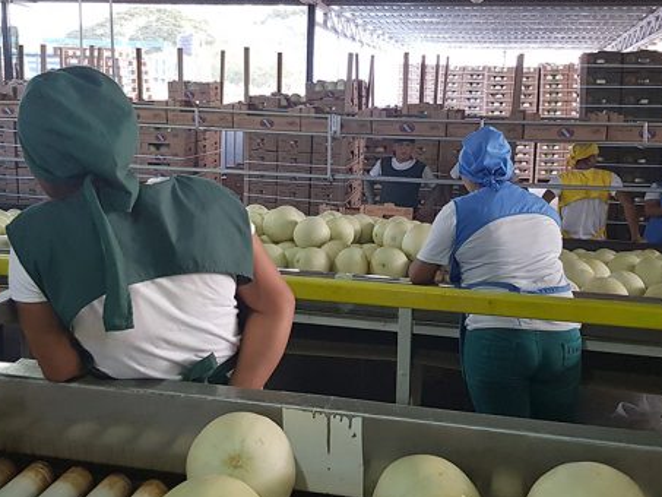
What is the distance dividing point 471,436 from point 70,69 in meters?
0.91

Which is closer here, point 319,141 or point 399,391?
point 399,391

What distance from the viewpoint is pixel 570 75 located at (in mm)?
14157

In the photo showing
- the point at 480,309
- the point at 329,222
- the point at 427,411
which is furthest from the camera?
the point at 329,222

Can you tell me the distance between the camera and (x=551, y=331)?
245 cm

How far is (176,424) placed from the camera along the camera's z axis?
119cm

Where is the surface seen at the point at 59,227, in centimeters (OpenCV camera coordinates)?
(-46, -4, 124)

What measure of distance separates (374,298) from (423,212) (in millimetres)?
4390

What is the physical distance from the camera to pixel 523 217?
250 cm

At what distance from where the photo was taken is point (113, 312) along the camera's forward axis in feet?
4.02

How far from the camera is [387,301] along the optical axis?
2439 millimetres

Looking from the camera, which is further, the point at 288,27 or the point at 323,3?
the point at 288,27

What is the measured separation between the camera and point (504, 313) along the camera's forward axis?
2.24 meters

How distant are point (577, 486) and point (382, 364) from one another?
7.59 feet

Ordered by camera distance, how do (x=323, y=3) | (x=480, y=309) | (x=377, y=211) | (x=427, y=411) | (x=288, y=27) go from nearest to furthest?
(x=427, y=411) → (x=480, y=309) → (x=377, y=211) → (x=323, y=3) → (x=288, y=27)

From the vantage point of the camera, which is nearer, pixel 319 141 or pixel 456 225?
pixel 456 225

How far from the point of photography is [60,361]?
1249mm

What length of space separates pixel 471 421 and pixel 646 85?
7.62m

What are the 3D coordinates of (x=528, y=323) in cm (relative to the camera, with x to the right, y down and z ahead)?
(66, 25, 245)

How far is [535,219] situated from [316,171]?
520 centimetres

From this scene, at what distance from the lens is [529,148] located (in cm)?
1321

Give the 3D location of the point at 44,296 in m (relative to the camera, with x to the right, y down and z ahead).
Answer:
(-0.50, 0.08, 1.27)

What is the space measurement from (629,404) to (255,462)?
2741 millimetres
